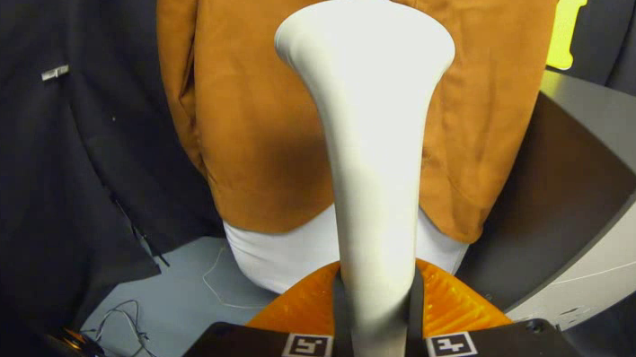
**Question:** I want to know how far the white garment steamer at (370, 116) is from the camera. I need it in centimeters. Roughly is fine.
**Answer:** approximately 10cm

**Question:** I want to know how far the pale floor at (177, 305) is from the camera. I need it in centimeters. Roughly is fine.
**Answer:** approximately 110cm

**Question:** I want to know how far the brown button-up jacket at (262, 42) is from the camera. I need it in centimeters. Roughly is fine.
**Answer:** approximately 23cm

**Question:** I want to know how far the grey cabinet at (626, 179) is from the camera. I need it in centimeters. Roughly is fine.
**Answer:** approximately 12cm

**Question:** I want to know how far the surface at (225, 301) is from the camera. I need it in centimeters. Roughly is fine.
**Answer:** approximately 113cm

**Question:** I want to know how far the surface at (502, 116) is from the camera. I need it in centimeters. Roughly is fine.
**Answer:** approximately 25cm

